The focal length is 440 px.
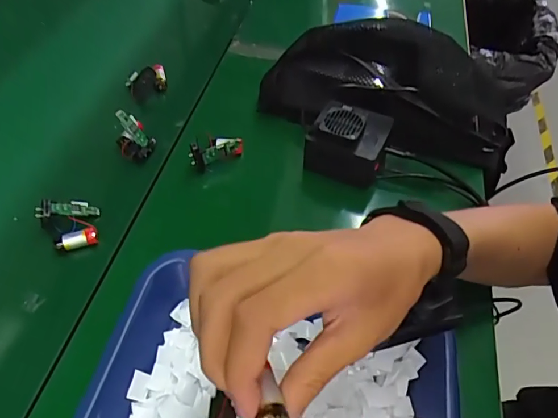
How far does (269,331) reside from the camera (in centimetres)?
17.9

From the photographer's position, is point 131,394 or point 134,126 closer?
point 131,394

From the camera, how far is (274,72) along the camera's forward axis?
528mm

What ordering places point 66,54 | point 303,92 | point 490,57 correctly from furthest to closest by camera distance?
point 490,57, point 66,54, point 303,92

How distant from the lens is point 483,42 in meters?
1.040

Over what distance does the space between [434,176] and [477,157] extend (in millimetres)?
75

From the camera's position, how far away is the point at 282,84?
0.528 meters

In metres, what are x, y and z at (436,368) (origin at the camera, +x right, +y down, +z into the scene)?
(0.115, 0.117, 0.326)

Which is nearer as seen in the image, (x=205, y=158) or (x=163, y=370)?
(x=163, y=370)

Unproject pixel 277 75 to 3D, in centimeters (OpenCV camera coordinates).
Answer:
(-0.2, -15.8, 52.7)

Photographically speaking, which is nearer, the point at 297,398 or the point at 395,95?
the point at 297,398

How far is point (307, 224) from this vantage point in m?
0.534

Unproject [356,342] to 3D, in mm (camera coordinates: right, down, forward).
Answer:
(37, 65, 214)

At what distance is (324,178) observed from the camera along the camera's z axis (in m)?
0.485

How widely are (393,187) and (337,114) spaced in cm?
10.0

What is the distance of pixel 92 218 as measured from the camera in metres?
0.441

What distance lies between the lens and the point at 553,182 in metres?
1.542

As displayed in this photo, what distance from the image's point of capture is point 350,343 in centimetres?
21.4

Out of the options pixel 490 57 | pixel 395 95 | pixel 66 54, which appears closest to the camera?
pixel 395 95

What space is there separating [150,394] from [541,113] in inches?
79.14

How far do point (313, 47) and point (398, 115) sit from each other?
0.414 ft

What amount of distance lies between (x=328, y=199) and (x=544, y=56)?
83.9 cm

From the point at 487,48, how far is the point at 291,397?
3.495ft
